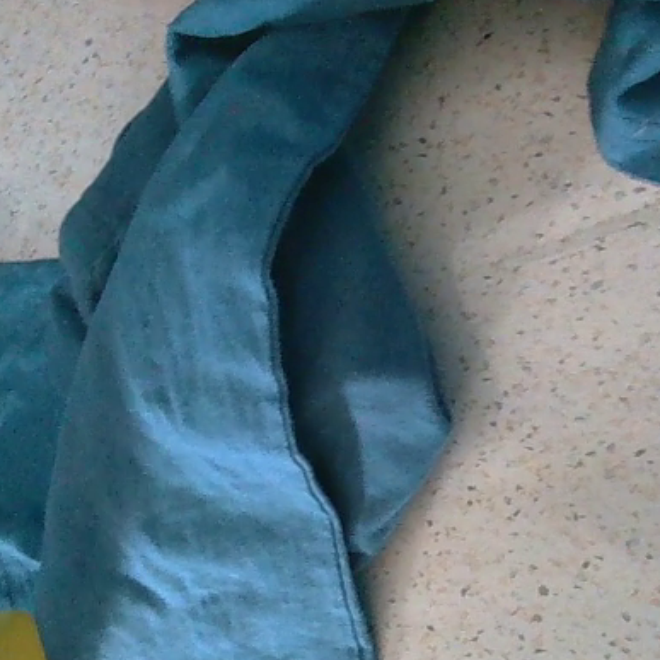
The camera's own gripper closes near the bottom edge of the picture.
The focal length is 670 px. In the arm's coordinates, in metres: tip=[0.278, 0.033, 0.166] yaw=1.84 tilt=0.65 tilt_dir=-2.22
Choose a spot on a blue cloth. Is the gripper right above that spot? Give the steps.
Blue cloth: pixel (208, 422)
Where the gripper would land: (555, 509)
Offset right in the image ≈ -0.101 m
Offset up in the image ≈ 0.031 m
Image right, in the arm's axes = (cos(yaw), sin(yaw)) = (cos(1.84), sin(1.84)) = (-0.266, 0.964)
Image up, in the arm's axes = (-sin(yaw), cos(yaw)) = (-0.964, -0.266)
Move = offset right × image right + offset up × image up = -0.101 × (-0.266, 0.964) + 0.031 × (-0.964, -0.266) = (-0.003, -0.106) m
Target = tip + move = (0.278, 0.033) + (-0.003, -0.106) = (0.275, -0.073) m
Length of the move = √((-0.003)² + (-0.106)²) = 0.106 m
Lined up (within 0.02 m)? 0.106 ≥ 0.02, so no
